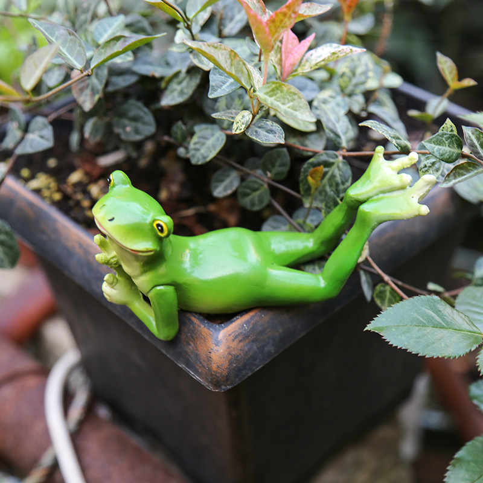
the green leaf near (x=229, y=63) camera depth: 31 centimeters
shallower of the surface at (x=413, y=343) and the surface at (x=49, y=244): The surface at (x=413, y=343)
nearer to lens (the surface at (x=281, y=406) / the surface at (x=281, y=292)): The surface at (x=281, y=292)
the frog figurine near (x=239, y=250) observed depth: 33 centimeters
